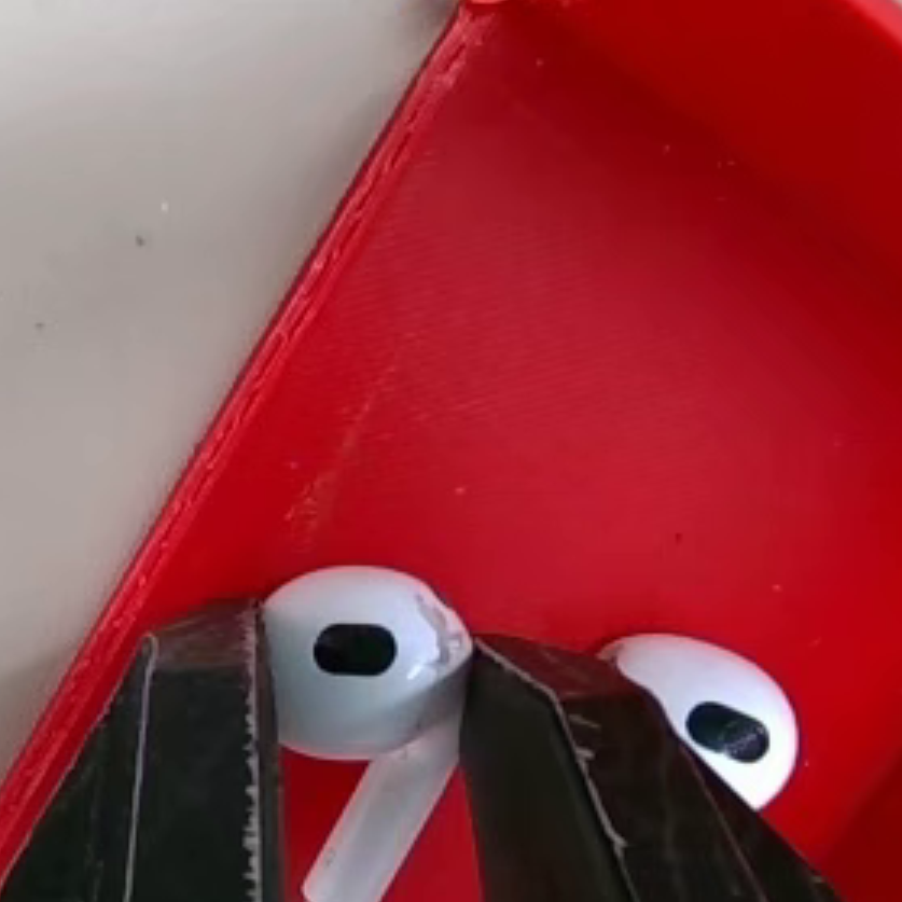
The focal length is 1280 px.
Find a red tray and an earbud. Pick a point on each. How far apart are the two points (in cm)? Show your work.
Red tray: at (712, 318), depth: about 10.3 cm
Earbud: at (719, 699), depth: about 10.7 cm
Difference in the image plane: about 3.1 cm
Depth difference = 10.7 - 10.3 = 0.4 cm
Total distance = sqrt(difference in the image plane^2 + depth difference^2) = sqrt(3.1^2 + 0.4^2) = 3.1 cm
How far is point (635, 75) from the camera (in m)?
0.096
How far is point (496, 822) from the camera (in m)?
0.092
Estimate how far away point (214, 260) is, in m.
0.097
